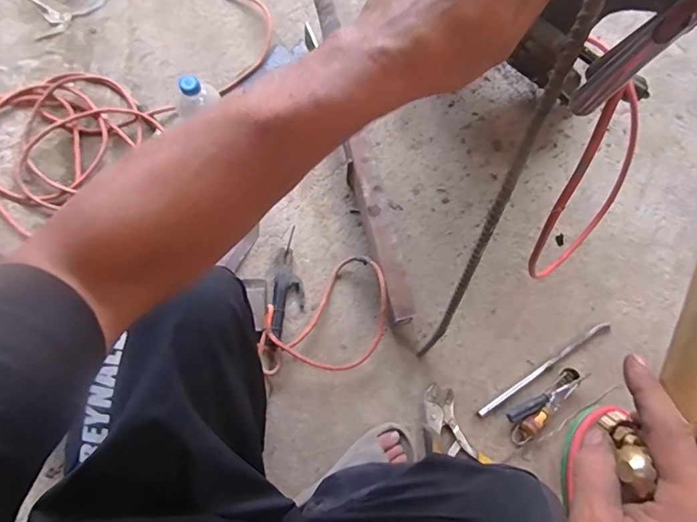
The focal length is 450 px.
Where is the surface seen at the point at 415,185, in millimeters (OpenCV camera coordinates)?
(148, -165, 966)

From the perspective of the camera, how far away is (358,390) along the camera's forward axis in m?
0.85

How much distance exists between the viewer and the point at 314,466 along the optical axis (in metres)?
0.81

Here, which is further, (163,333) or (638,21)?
(638,21)

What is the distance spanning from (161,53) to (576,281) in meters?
1.06

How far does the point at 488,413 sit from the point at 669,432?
2.104ft

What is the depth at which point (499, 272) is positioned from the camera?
0.91 meters

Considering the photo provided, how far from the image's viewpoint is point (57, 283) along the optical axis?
26.1cm

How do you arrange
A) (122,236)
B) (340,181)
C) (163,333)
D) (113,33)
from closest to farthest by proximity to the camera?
(122,236) < (163,333) < (340,181) < (113,33)

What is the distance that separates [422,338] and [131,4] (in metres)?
1.02

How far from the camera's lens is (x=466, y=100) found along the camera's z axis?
1.01m

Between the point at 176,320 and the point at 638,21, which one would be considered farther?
the point at 638,21

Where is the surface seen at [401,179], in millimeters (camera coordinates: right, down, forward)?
(116, -177, 970)

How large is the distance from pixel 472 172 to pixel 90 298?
33.31 inches

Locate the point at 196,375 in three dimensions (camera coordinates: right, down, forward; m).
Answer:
(-0.155, 0.118, 0.467)

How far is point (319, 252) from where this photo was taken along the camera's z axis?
3.016ft

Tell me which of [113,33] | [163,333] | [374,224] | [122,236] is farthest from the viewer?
[113,33]

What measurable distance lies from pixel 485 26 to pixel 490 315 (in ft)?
2.39

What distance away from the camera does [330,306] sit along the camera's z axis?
887 mm

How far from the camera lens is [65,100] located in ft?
3.22

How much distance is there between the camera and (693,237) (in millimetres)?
918

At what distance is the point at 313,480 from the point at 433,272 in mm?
455

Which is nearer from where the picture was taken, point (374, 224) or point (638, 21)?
point (374, 224)
